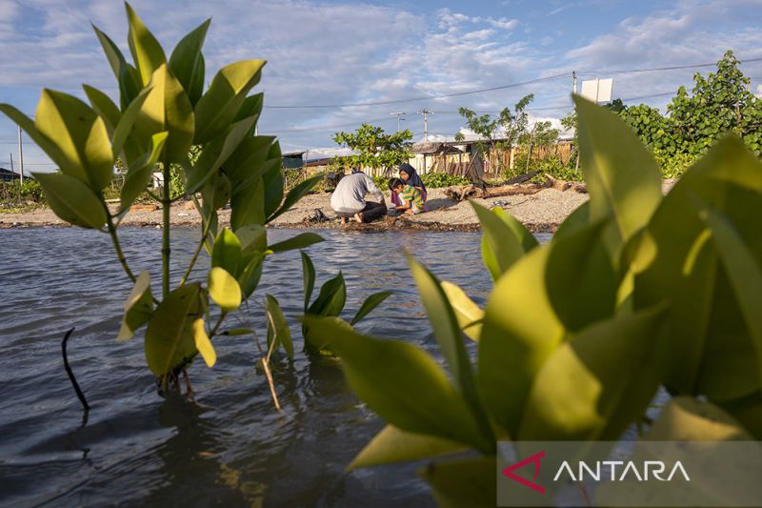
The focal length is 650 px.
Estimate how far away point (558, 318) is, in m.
0.465
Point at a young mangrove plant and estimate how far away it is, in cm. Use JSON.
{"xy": [330, 303], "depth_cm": 114.6}
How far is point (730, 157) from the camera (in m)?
0.454
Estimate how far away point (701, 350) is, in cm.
48.1
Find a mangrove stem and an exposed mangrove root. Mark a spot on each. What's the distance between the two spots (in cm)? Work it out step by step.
Mangrove stem: at (166, 230), depth ~ 93.0 cm
Exposed mangrove root: at (72, 375), depth ~ 93.4 cm
Difference in the image plane ~ 24.6 cm
Depth difference = 93.4 - 93.0 = 0.4 cm
Distance = sqrt(difference in the image plane**2 + depth difference**2) = sqrt(24.6**2 + 0.4**2) = 24.6 cm
